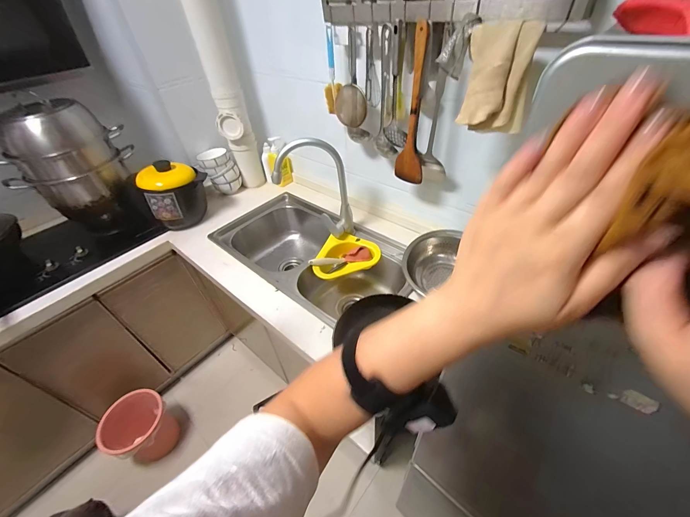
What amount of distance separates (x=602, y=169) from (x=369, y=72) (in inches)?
30.54

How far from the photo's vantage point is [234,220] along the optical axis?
3.841 ft

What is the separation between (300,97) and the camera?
1285 mm

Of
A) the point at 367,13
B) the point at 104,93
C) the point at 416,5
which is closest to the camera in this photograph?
the point at 416,5

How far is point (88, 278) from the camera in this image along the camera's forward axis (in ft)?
3.347

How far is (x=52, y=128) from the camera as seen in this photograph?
91.4 centimetres

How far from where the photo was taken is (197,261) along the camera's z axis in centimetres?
104.3

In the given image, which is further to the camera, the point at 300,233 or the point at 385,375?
the point at 300,233

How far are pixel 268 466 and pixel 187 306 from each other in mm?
1334

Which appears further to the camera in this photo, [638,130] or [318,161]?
[318,161]

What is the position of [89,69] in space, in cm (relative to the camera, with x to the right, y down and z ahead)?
(-95.8, -70.7, 110.1)

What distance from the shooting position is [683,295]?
0.145m

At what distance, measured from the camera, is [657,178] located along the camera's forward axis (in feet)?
0.453

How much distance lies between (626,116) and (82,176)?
135.4 centimetres

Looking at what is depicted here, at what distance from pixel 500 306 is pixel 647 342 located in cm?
7.0

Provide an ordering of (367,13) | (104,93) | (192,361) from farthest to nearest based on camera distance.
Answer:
(192,361), (104,93), (367,13)

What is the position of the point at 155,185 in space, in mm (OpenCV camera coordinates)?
(-677, -260, 1050)

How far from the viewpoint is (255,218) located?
1.219 metres

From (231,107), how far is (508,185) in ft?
3.947

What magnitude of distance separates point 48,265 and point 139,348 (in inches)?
20.22

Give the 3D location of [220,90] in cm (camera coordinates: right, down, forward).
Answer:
(-46.5, -62.6, 109.6)

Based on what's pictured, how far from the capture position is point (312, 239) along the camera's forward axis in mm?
1337

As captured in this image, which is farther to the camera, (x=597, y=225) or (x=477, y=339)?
(x=477, y=339)
